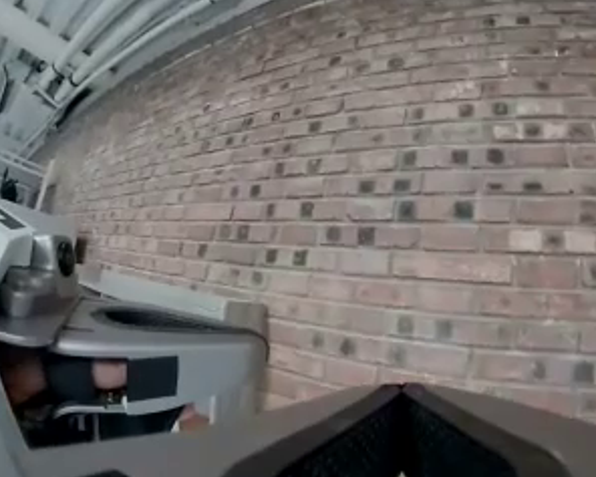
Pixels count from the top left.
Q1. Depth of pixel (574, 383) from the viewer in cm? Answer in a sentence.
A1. In this image, the depth of pixel (574, 383) is roughly 33.4 centimeters.

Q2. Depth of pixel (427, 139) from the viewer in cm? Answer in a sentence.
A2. In this image, the depth of pixel (427, 139) is roughly 59.8 centimeters.

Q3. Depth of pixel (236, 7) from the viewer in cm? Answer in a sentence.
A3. In this image, the depth of pixel (236, 7) is roughly 125.2 centimeters.

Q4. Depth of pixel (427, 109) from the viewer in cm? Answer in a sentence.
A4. In this image, the depth of pixel (427, 109) is roughly 61.5 centimeters.

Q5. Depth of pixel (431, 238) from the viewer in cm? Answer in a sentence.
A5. In this image, the depth of pixel (431, 238) is roughly 54.4 centimeters.

